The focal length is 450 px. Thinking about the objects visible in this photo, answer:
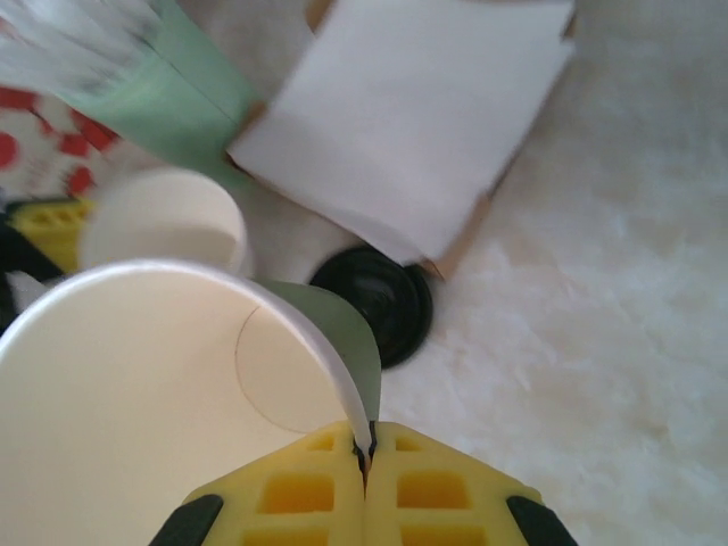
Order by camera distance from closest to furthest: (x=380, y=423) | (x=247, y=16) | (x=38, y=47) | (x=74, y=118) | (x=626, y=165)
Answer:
(x=380, y=423) → (x=38, y=47) → (x=626, y=165) → (x=74, y=118) → (x=247, y=16)

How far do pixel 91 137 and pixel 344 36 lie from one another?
277 mm

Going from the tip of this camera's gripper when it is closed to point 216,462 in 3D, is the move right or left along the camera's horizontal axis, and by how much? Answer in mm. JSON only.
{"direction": "left", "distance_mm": 46}

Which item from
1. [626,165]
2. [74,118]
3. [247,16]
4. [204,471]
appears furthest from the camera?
[247,16]

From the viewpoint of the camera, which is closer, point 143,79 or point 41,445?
point 41,445

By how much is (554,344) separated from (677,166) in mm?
154

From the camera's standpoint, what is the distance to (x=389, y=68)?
14.00 inches

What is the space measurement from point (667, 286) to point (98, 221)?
1.208ft

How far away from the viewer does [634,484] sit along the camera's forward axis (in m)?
0.285

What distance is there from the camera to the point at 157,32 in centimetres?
28.6

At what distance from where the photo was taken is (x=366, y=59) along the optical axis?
14.37 inches

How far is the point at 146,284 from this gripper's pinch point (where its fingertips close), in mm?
62

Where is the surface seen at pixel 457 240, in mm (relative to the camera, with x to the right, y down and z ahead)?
(64, -26, 309)

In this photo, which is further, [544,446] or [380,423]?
[544,446]

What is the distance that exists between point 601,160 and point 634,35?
106 mm

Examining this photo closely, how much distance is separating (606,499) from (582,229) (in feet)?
0.605

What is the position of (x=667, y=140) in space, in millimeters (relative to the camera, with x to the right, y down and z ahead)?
(220, -100, 321)

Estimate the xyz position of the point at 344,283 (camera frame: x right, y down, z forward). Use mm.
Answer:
(-16, 5, 349)

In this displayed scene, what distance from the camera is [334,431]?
0.084 m

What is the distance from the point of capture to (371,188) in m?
0.337

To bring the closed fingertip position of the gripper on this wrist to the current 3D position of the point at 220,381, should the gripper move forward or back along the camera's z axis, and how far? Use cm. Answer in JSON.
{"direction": "forward", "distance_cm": 5.2}

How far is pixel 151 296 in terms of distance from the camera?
109mm

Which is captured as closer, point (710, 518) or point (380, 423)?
point (380, 423)

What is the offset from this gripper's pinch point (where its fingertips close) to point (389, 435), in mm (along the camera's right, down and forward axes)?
(4, -6, -10)

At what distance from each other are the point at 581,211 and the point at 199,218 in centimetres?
26.9

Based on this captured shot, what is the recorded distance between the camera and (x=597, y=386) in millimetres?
303

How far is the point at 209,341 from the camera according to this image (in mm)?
138
